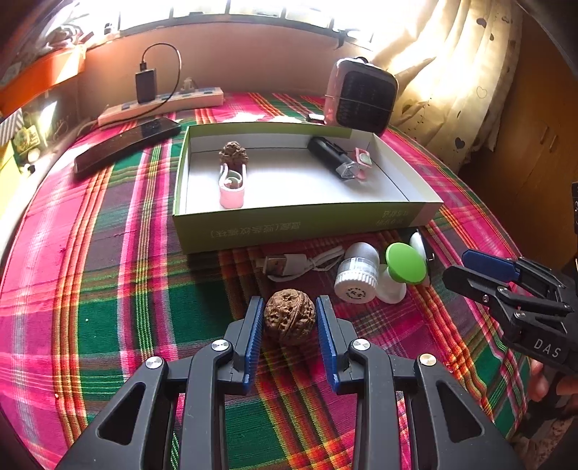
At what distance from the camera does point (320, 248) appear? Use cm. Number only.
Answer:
16.5
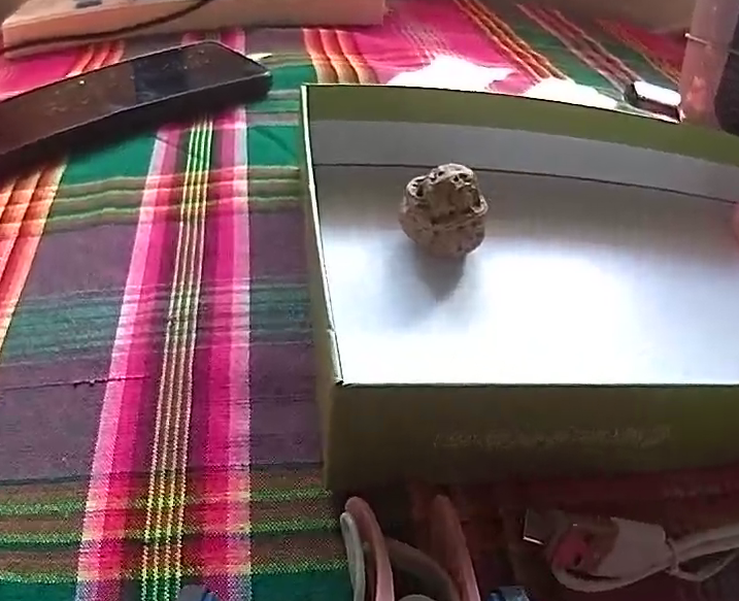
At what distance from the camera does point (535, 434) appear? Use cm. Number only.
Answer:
13.0
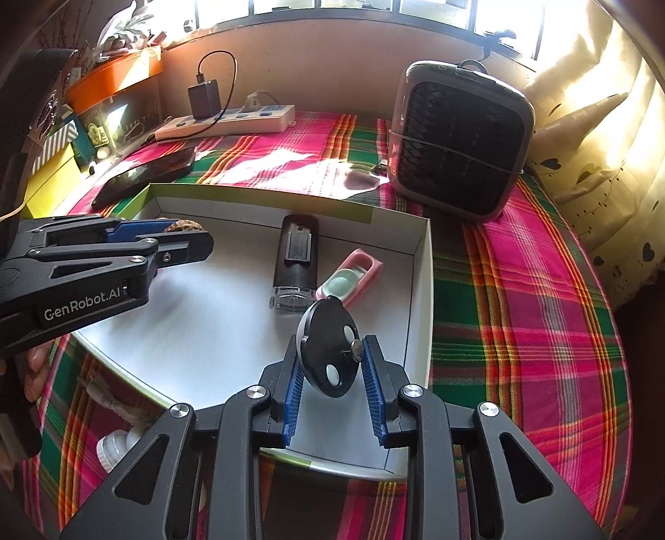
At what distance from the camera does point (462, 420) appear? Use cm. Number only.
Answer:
6.6
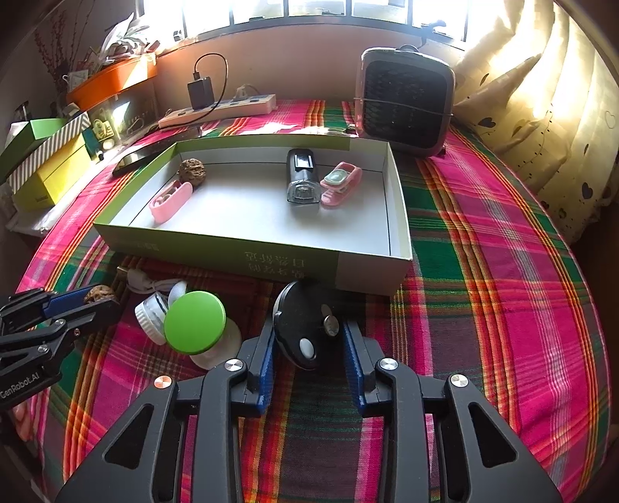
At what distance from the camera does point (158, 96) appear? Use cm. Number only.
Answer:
45.8
